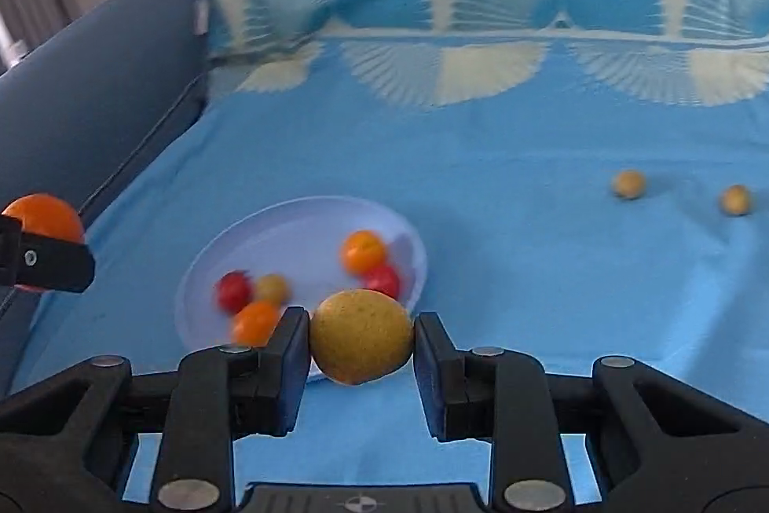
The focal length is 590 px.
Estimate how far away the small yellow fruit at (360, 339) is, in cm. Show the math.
Physical size ≈ 2.1 cm
Edges: (360, 289), (360, 382)
Size in pixels = 382 − 289 = 93 px
Depth = focal length × physical size / size in pixels = 590 × 2.1 / 93 = 13.3 cm
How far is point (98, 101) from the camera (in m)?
0.60
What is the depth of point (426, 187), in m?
0.54
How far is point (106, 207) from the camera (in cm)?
59.7
